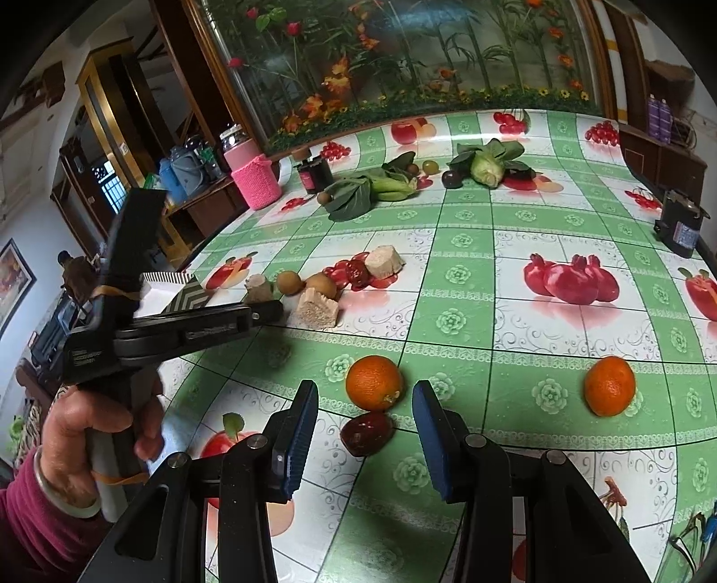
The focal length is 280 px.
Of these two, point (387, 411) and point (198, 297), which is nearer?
point (387, 411)

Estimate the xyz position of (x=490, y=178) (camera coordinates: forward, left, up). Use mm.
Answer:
(286, -161, 175)

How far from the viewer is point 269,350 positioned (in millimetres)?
221

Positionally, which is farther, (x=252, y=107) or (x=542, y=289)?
(x=252, y=107)

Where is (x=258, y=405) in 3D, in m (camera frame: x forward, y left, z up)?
(0.184, 0.074, -0.062)

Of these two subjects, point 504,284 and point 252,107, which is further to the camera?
point 252,107

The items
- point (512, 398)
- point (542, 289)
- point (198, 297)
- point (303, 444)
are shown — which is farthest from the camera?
point (198, 297)

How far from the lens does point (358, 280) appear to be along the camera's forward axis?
23.1 centimetres

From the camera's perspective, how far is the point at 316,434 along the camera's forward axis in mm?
157

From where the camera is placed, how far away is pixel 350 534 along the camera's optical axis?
109mm

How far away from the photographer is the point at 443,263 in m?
0.227

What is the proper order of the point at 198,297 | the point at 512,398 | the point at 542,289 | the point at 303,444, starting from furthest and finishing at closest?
the point at 198,297, the point at 542,289, the point at 512,398, the point at 303,444

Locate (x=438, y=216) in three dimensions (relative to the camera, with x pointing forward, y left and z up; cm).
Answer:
(28.3, -8.6, 11.4)

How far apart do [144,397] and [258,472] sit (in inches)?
4.71

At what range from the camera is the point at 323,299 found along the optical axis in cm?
20.9

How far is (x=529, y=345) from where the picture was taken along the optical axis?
152mm

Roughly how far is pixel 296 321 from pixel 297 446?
6.37 inches

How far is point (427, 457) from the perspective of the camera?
0.088m

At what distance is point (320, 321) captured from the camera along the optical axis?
0.214 meters

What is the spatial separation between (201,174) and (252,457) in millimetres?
1781

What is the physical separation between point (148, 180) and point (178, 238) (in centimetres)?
57.6

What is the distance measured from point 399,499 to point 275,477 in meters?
0.080

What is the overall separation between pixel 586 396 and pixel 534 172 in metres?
0.350
